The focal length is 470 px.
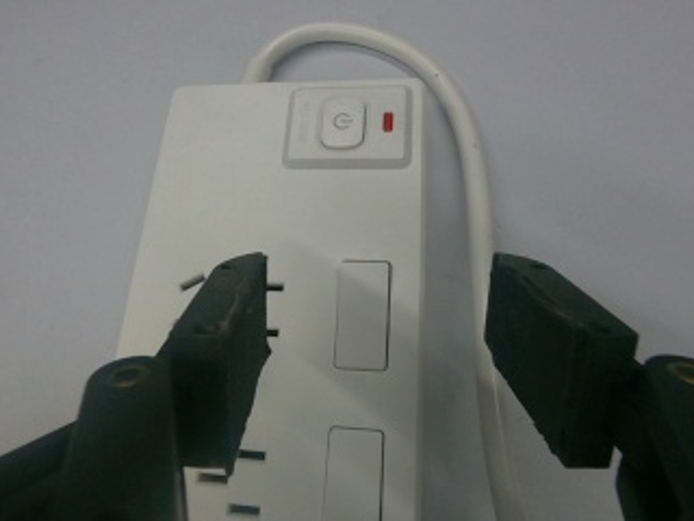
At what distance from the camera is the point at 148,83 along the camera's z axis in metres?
0.195

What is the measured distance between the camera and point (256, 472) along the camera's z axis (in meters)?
0.117

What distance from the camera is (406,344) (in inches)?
4.80

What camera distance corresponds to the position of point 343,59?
0.184m

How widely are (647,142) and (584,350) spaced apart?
0.395 feet

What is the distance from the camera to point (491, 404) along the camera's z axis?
0.119 m

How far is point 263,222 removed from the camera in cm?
13.9

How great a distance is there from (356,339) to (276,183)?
5.4 centimetres

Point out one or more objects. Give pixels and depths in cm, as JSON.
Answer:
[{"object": "sockets", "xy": [361, 315], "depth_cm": 12.6}]

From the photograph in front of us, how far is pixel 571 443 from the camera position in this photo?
72 millimetres

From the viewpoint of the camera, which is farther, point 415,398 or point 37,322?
point 37,322

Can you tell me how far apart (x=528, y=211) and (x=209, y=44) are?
0.477ft

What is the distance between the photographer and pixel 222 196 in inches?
5.68

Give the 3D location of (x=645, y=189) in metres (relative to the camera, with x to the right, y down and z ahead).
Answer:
(0.095, -0.023, 0.152)

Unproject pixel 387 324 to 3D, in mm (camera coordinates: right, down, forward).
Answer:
(10, 17, 124)

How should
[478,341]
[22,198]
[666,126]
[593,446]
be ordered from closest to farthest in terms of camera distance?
[593,446], [478,341], [666,126], [22,198]

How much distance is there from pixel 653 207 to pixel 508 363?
9.8cm

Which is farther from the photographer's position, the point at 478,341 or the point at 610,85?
the point at 610,85
